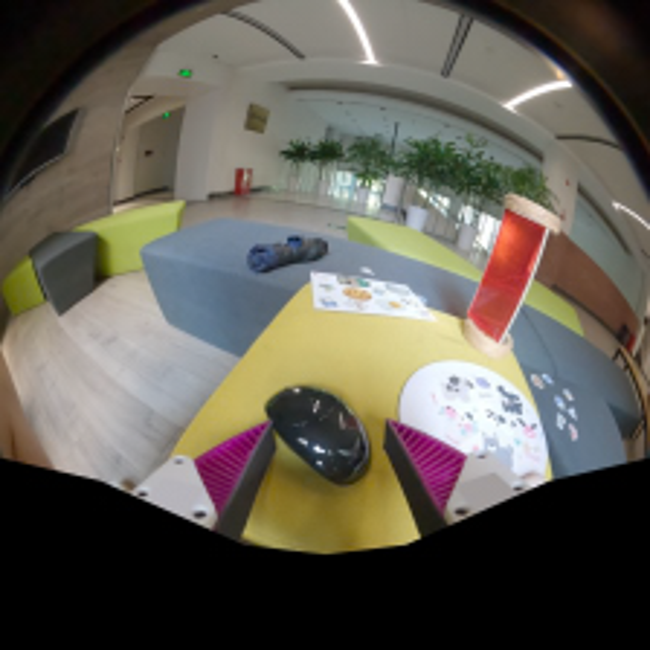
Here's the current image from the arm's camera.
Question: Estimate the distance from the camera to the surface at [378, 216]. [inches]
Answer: 175.0

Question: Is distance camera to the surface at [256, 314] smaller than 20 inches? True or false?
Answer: false

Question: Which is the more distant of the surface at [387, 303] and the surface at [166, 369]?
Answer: surface at [166, 369]

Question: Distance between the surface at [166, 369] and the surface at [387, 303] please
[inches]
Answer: 29.3

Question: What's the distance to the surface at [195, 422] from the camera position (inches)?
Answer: 7.7

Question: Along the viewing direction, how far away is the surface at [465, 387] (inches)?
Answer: 10.9

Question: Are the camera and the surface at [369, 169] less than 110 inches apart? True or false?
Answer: false

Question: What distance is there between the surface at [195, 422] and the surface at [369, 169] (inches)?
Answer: 249.1

